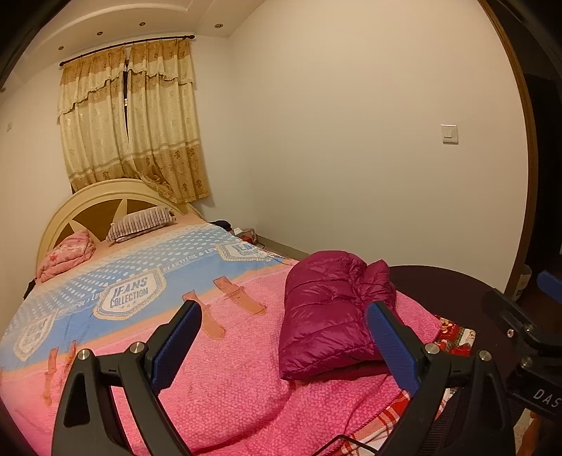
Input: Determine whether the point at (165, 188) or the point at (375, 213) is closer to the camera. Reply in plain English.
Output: In the comparison between the point at (165, 188) and the point at (375, 213), the closer to the camera is the point at (375, 213).
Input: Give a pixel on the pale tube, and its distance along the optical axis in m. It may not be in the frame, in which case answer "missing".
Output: missing
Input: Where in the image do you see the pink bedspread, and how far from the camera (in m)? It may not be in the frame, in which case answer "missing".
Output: (218, 386), 0.30 m
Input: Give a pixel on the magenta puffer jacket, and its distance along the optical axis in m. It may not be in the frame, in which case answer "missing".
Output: (330, 316), 0.31 m
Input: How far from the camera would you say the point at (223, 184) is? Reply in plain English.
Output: Relative to the camera, the point at (223, 184) sits at a depth of 2.17 m.
